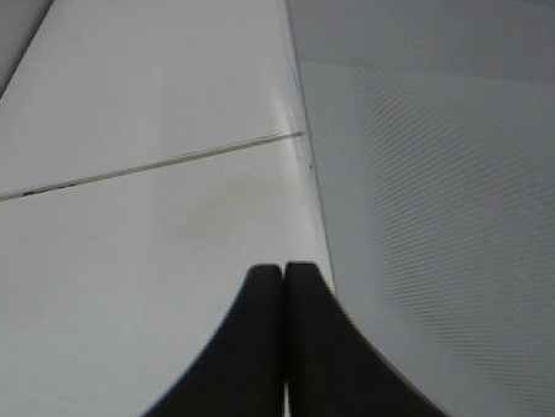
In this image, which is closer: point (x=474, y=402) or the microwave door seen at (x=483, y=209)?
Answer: The microwave door seen at (x=483, y=209).
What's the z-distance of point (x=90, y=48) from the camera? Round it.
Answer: About 85 centimetres.
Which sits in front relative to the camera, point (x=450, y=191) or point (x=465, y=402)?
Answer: Point (x=450, y=191).
